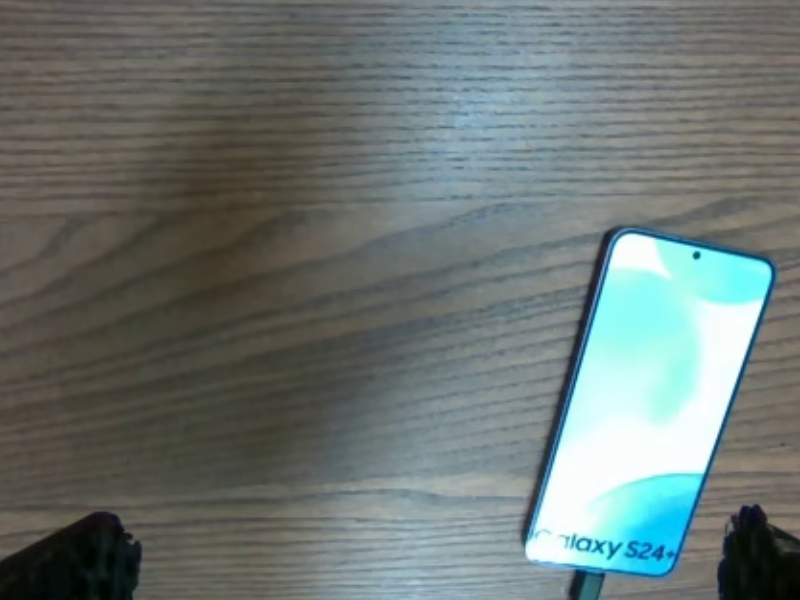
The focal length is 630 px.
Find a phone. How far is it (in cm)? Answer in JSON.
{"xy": [678, 288], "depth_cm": 26.1}
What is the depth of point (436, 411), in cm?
27.5
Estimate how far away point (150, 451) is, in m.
0.267
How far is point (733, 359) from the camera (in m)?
0.271
